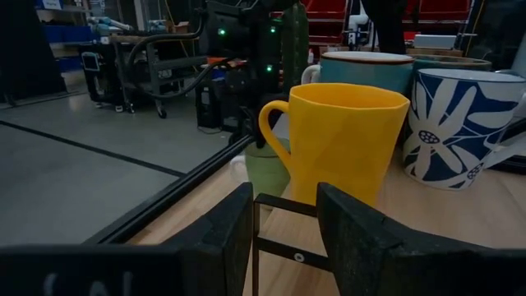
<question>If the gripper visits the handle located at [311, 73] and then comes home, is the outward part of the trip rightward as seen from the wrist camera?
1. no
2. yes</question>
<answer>2</answer>
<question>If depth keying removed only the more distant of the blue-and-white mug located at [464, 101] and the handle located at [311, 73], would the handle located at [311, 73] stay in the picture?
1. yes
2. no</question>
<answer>2</answer>
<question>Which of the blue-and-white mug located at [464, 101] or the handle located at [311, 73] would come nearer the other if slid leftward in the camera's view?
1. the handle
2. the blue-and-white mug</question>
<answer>2</answer>
